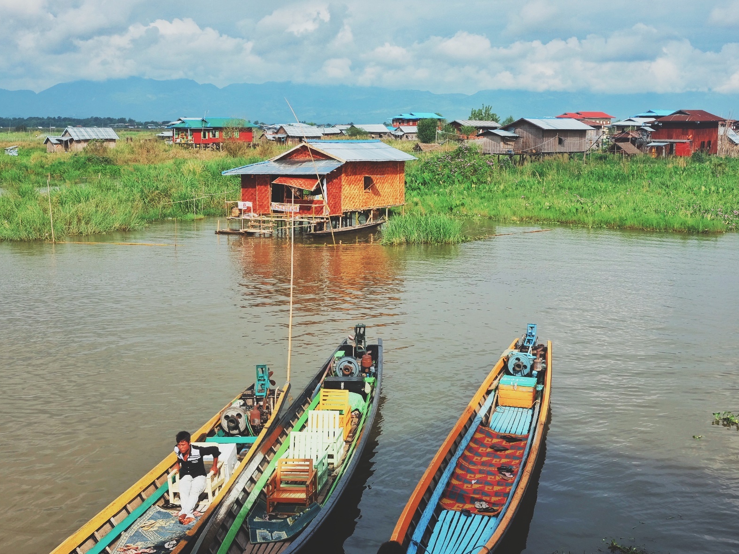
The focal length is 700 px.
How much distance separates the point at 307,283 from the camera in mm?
21826

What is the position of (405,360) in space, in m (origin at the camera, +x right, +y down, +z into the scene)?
(0.77, 1.77, 14.76)

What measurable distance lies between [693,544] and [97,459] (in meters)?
8.17

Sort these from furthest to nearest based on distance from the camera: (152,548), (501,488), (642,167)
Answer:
(642,167) → (501,488) → (152,548)

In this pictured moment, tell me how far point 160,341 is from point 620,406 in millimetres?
9876

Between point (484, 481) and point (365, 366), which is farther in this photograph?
point (365, 366)

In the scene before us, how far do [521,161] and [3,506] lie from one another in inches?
1897

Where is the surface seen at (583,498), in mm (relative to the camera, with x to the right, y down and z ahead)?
(2877, 2980, 9328)

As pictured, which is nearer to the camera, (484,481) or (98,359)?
(484,481)

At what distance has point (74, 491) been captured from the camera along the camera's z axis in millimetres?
9415

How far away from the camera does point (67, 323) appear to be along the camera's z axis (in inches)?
678

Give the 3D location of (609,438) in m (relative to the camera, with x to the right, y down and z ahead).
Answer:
(3.83, 2.59, 11.09)

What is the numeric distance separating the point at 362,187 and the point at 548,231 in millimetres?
9013

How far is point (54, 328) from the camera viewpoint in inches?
661

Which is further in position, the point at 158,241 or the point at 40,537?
the point at 158,241

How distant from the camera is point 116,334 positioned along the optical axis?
16.4 metres

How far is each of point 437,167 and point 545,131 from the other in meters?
12.2

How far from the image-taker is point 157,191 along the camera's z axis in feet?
123

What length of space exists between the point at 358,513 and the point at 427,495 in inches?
58.2

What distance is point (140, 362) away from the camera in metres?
14.5

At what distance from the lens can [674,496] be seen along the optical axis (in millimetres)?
9342

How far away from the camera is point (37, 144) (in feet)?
235

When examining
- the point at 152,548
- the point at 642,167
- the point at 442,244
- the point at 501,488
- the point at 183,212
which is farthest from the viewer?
the point at 642,167
